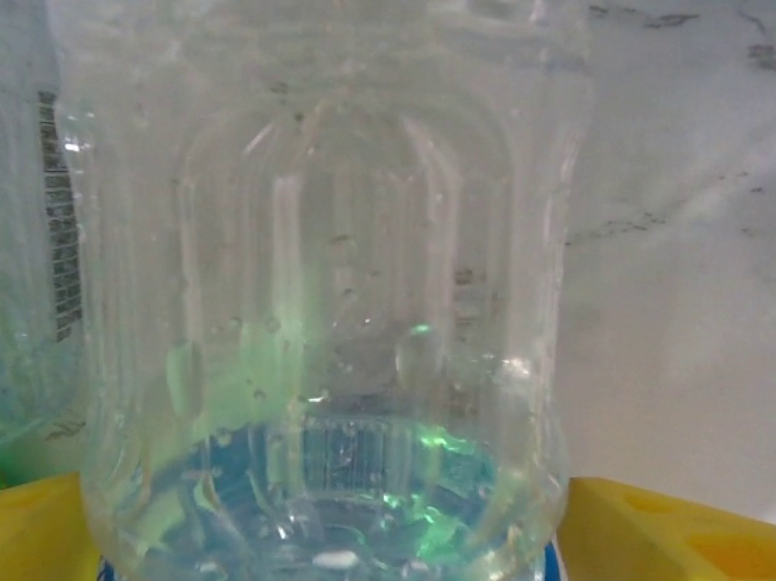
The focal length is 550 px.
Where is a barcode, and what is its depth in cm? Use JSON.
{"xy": [59, 192], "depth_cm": 11.2}
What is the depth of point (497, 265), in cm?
9.9
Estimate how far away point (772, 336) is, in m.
0.094
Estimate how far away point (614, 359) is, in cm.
10.0
